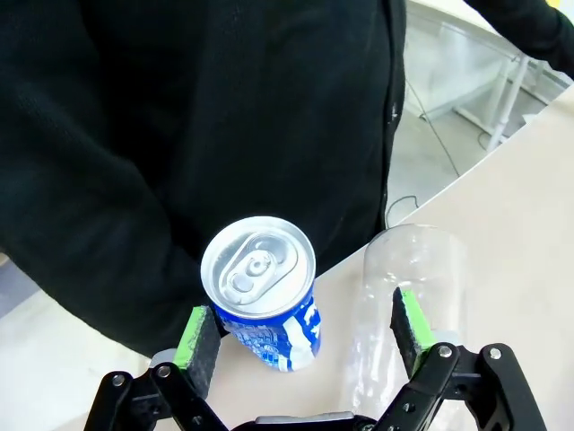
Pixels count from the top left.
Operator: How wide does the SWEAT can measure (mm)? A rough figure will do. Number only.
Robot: 44
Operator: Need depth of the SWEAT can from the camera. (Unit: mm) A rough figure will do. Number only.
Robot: 146
